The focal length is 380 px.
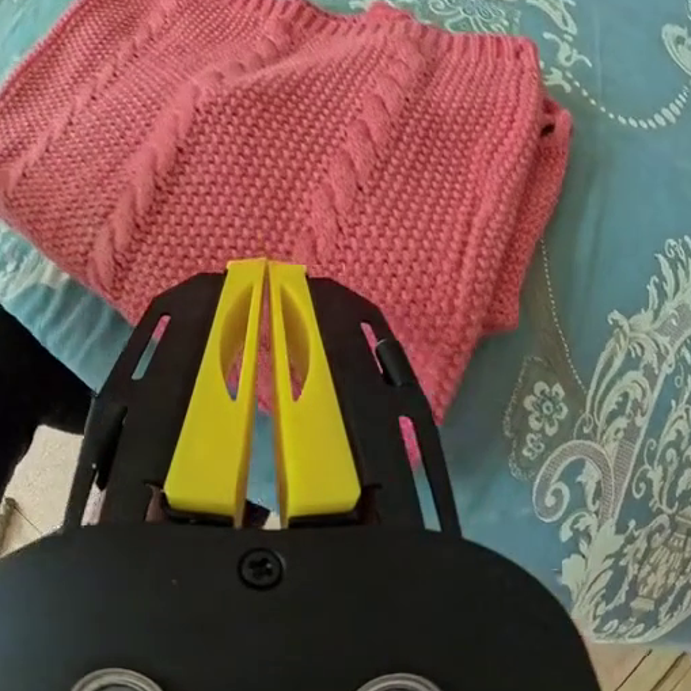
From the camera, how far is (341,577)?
5.2 centimetres

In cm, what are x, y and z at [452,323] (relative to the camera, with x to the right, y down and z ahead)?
(6.7, -1.2, 23.5)

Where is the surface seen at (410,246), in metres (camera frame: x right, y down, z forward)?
(0.042, -0.060, 0.234)

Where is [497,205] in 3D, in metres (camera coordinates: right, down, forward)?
(0.106, -0.089, 0.240)

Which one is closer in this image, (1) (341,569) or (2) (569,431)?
(1) (341,569)

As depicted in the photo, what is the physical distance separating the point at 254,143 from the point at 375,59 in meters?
0.127

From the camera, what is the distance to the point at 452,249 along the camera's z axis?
23.6cm

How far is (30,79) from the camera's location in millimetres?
230

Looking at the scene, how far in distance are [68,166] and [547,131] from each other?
15.35 inches

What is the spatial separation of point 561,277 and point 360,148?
7.47 inches

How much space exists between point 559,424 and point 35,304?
466 mm

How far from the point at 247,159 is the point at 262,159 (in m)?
0.010

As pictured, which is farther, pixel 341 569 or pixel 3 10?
pixel 3 10

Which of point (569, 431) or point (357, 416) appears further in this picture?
point (569, 431)

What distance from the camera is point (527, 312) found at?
0.284 m

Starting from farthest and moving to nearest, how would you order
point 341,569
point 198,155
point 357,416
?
point 198,155, point 357,416, point 341,569

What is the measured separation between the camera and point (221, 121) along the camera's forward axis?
0.225m

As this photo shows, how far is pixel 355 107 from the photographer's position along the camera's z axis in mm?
241

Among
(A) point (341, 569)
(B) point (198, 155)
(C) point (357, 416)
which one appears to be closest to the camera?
(A) point (341, 569)

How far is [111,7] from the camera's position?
249mm

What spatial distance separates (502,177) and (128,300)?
0.888 ft

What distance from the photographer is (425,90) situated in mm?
248

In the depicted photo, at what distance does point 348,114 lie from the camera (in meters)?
0.241
